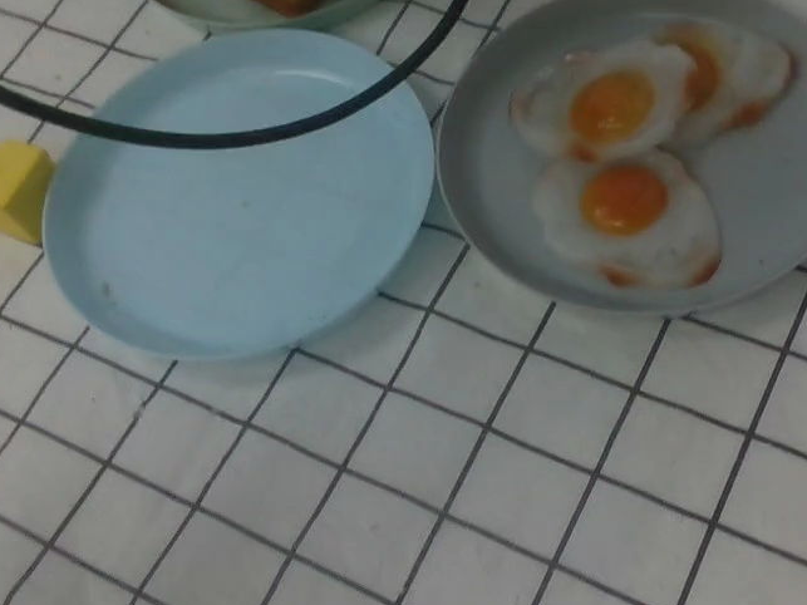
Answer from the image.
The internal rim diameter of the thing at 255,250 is 17 cm.
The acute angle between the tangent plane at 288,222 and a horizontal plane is 0 degrees.
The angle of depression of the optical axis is 58 degrees.
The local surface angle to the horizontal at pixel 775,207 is 1 degree.
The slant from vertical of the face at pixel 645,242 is 89 degrees.
